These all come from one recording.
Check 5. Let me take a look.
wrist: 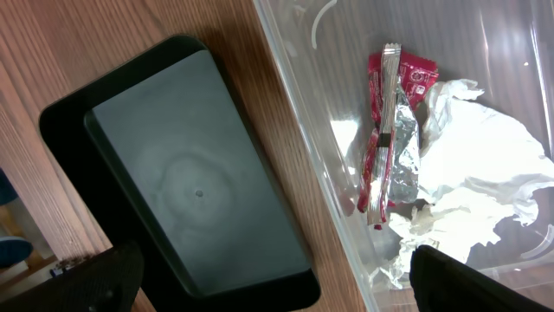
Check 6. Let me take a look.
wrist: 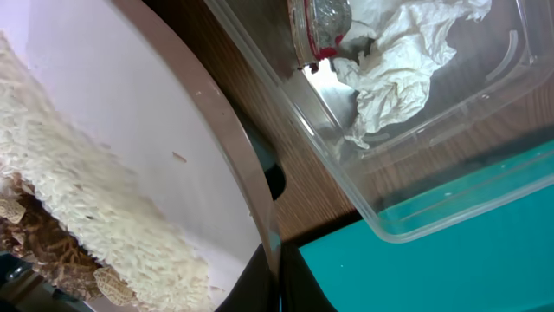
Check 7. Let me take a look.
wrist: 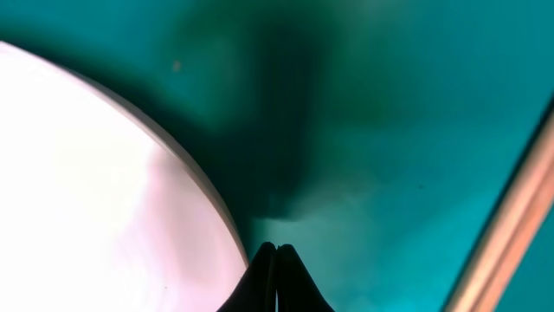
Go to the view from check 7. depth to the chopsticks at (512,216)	3.9 in
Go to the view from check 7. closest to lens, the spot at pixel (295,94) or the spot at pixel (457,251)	the spot at pixel (295,94)
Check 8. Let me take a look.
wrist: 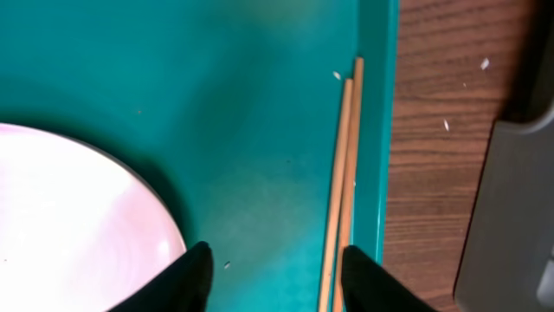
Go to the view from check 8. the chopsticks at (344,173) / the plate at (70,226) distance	7.1 in
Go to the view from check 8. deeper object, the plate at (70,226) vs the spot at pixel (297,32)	the plate at (70,226)
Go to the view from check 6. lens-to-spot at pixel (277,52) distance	9.1 in
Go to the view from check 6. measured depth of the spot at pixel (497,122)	10.3 in
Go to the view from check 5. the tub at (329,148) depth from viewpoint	10.3 in
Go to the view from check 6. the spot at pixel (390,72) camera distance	8.4 in
